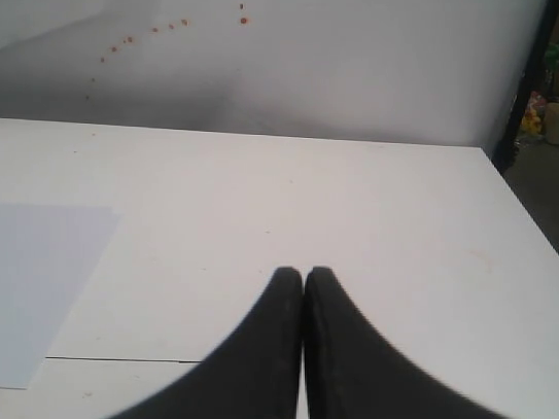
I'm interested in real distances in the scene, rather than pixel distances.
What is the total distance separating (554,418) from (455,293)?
0.13 m

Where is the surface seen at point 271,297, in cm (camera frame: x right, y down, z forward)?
(-0.2, 1.7, 9.9)

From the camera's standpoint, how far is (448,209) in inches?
22.68

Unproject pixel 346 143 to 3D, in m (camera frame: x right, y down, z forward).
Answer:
(0.094, -0.093, 0.708)

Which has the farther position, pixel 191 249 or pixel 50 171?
pixel 50 171

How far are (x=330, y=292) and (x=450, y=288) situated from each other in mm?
393

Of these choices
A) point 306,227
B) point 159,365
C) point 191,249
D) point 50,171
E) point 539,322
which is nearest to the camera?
point 159,365

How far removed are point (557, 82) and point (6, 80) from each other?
317.1cm

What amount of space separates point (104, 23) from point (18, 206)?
0.31 m

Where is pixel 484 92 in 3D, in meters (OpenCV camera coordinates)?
(0.299, -0.172, 0.730)

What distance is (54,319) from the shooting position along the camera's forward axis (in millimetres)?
405

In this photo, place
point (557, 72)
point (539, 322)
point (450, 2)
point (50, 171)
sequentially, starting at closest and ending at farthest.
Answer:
point (539, 322)
point (50, 171)
point (450, 2)
point (557, 72)

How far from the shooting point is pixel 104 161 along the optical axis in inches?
24.45

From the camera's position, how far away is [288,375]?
7.2 cm

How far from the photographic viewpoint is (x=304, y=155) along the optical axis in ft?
2.19

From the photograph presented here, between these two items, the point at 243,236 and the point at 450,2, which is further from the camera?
the point at 450,2

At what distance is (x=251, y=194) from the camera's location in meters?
0.58

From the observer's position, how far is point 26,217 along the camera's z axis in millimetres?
515

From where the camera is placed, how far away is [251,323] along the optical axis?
89 millimetres

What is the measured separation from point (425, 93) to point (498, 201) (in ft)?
0.69

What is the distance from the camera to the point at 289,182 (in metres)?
0.60

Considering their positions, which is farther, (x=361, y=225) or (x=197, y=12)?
(x=197, y=12)

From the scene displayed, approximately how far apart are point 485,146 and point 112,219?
0.57 metres
